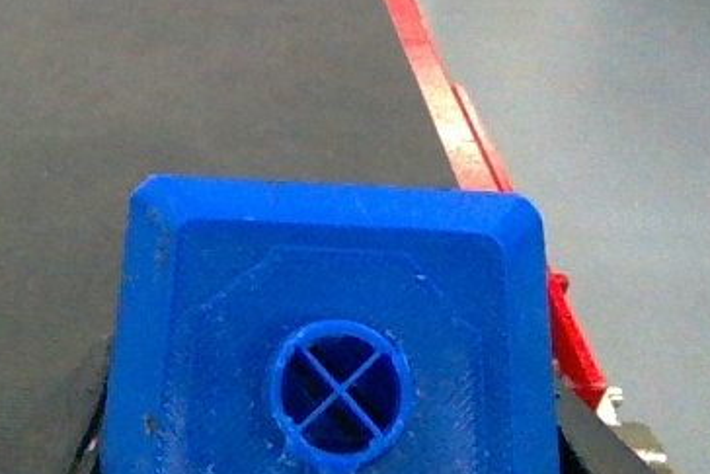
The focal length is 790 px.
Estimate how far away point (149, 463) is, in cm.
7.2
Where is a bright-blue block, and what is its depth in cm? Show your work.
Location: (330, 434)
Opposite edges: (110, 397), (552, 397)
Span in the image = 552 - 110 = 442 px
True span ≈ 4.3 cm
Depth = focal length * true span / span in the image = 790 * 4.3 / 442 = 7.7 cm
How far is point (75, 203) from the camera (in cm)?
50.3
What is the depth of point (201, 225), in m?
0.079
